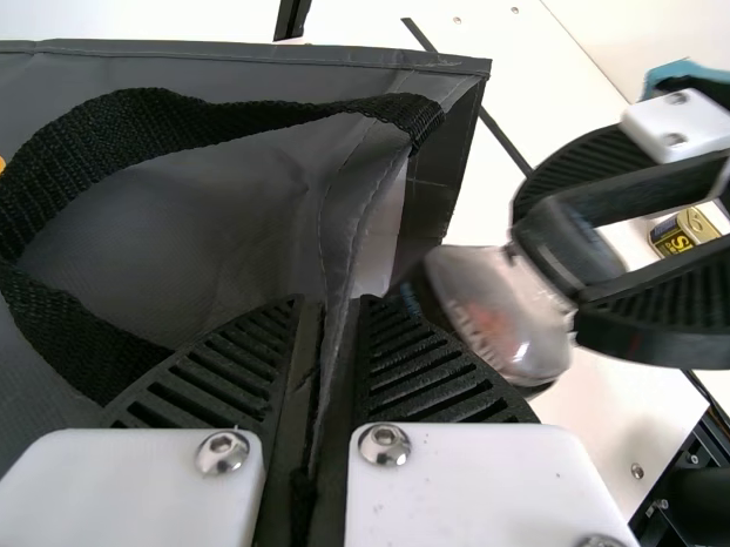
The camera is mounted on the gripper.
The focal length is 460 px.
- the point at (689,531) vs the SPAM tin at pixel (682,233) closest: the point at (689,531)
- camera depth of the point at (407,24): 60 cm
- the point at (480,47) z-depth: 63 cm
